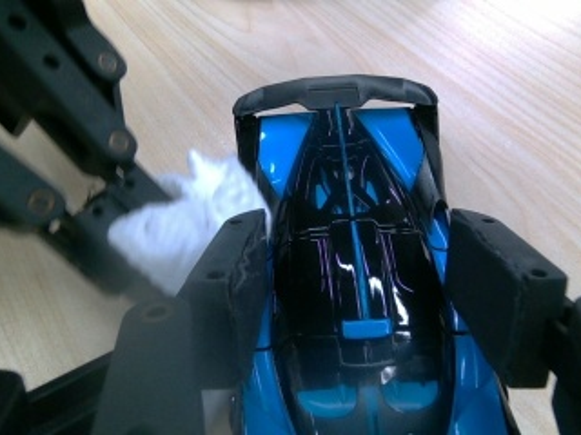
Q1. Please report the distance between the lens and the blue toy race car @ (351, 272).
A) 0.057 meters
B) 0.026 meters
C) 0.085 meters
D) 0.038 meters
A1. C

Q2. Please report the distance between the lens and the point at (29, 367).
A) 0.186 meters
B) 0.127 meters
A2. B

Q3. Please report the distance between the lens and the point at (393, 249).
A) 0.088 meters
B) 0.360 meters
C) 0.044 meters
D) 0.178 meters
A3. A

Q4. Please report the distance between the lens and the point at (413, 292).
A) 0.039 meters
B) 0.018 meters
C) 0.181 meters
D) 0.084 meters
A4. D

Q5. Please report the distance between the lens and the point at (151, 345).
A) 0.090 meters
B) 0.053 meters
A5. B

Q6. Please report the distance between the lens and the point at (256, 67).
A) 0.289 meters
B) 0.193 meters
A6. B

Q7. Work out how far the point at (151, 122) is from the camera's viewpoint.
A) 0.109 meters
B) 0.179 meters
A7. B

